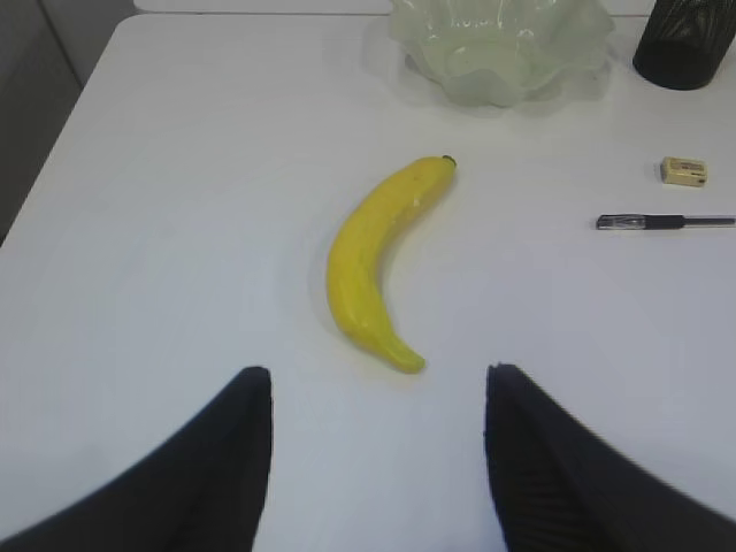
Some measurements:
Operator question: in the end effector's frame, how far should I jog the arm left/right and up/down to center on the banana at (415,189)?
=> 0.032m right, 0.035m down.
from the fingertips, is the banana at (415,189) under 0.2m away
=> No.
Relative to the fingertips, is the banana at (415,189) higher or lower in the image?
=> Higher.
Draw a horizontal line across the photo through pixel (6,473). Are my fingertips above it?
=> Yes.
